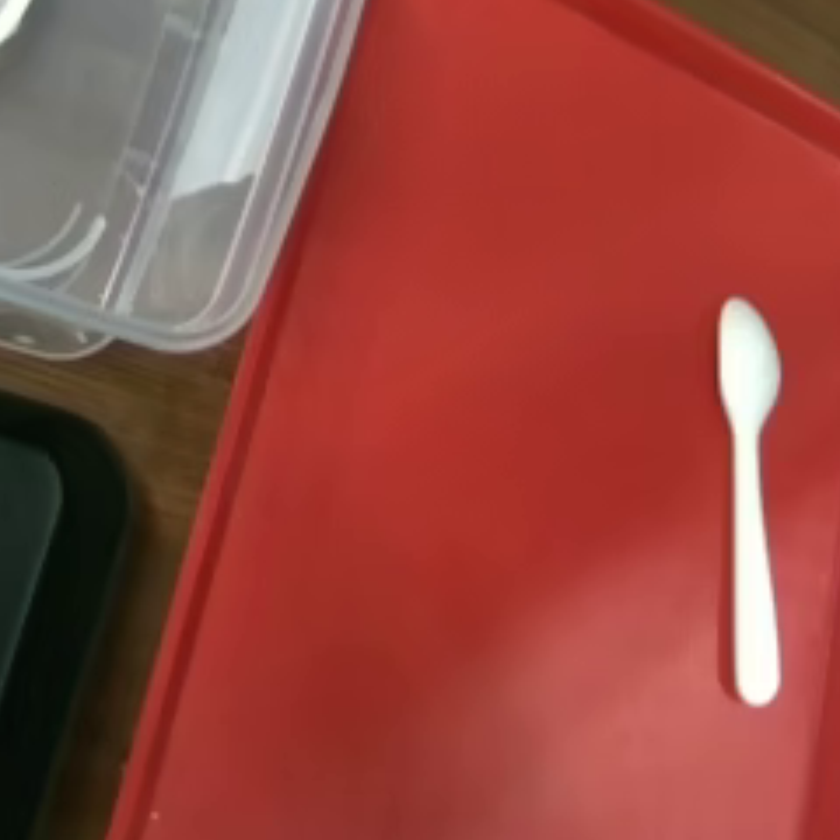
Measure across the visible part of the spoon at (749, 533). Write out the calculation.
Physical size ~ 15.6 cm
Endpoints: (749, 306), (749, 705)
Size in the image = 705 - 306 = 399 px
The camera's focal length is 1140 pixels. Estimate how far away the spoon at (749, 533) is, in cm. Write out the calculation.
Distance from the camera = focal length * physical size / size in the image = 1140 * 15.6 / 399 = 44.6 cm
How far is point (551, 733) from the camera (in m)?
0.40
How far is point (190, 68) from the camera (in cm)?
36.6
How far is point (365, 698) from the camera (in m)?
0.37
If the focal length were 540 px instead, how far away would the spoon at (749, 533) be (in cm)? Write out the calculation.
Distance from the camera = focal length * physical size / size in the image = 540 * 15.6 / 399 = 21.1 cm
